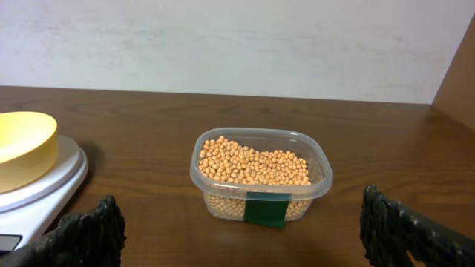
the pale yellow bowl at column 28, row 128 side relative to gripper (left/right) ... left
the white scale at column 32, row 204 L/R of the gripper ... left
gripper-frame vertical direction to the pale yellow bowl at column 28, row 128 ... down
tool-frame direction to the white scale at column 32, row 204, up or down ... down
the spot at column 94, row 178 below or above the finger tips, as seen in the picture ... above
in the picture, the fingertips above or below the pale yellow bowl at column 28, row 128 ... below
